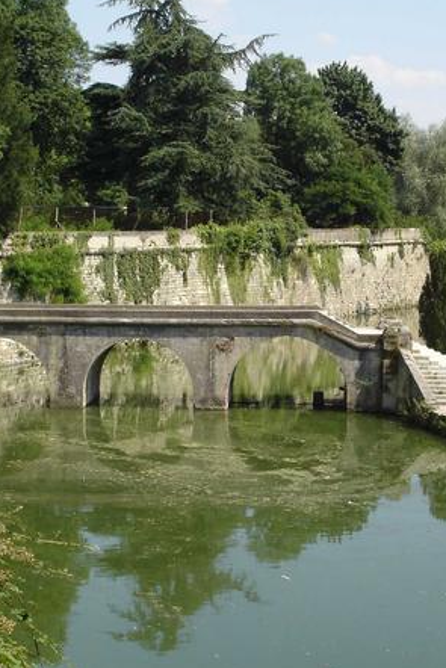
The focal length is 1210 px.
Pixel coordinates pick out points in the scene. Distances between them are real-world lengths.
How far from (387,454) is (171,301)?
18.4m

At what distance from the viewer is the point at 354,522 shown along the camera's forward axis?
22221mm

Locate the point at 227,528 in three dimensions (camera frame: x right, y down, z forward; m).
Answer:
(0.08, 3.48, 21.72)

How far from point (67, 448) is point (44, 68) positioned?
87.9ft

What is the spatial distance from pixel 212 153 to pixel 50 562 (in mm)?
33168

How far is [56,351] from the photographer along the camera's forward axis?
3263cm

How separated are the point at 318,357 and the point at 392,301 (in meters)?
18.4

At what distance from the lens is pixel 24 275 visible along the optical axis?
1556 inches

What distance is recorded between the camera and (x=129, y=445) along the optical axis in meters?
28.8

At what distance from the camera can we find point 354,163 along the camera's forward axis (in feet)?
229

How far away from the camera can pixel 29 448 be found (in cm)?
2814

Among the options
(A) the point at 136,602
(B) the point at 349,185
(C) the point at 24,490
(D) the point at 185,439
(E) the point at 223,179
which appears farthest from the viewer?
(B) the point at 349,185

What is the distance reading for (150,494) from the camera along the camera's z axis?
78.0 feet

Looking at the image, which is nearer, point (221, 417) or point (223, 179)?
point (221, 417)

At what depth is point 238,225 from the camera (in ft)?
163

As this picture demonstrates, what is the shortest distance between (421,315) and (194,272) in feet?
33.2

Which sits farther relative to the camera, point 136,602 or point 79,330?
point 79,330

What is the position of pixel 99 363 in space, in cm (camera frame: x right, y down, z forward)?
(-348, 83, 3401)

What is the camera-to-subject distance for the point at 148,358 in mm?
43072

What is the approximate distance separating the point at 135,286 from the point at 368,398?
524 inches

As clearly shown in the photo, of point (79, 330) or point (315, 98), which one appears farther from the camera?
point (315, 98)

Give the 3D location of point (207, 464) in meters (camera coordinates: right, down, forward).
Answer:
(-0.33, 2.87, 26.60)

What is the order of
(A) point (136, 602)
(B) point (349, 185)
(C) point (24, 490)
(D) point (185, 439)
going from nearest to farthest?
1. (A) point (136, 602)
2. (C) point (24, 490)
3. (D) point (185, 439)
4. (B) point (349, 185)
